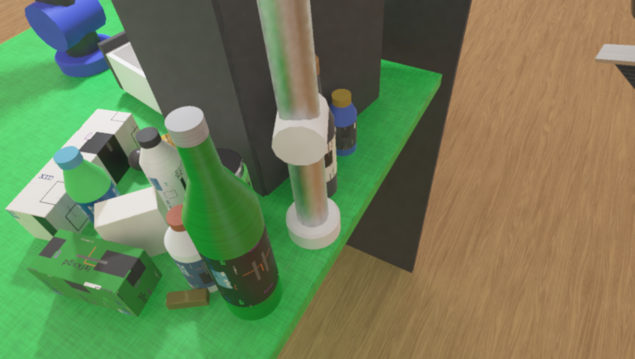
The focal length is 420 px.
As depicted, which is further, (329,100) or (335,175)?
(329,100)

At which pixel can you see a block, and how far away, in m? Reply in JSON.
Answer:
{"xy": [188, 298], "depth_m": 0.533}

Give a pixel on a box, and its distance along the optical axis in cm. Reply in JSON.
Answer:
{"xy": [47, 190], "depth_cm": 59.7}

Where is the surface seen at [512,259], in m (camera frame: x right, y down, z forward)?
(0.744, 0.307, 1.585)

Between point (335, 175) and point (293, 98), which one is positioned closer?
point (293, 98)

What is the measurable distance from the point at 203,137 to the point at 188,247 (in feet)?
0.653

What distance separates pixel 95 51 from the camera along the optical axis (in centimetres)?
91.7

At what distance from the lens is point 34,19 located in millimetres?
838

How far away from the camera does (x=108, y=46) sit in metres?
0.789

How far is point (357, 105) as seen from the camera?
74.9 centimetres

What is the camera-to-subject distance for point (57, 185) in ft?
1.975

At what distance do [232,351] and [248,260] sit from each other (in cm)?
14.9

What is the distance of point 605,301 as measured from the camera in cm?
145.7

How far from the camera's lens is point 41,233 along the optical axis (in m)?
0.614

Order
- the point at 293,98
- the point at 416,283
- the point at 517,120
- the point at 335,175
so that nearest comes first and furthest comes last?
1. the point at 293,98
2. the point at 335,175
3. the point at 416,283
4. the point at 517,120

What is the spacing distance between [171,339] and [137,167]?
30.3cm

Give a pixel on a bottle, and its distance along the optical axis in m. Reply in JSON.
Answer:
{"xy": [225, 221], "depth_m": 0.379}

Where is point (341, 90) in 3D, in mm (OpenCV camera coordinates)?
(37, -139, 644)

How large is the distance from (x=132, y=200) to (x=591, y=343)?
1500 mm

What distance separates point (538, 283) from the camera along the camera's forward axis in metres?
1.517
